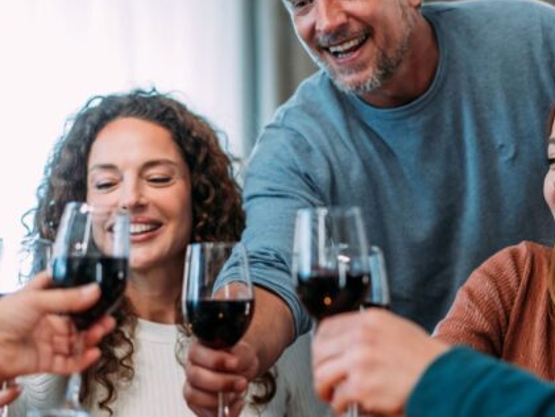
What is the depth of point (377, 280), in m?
1.390
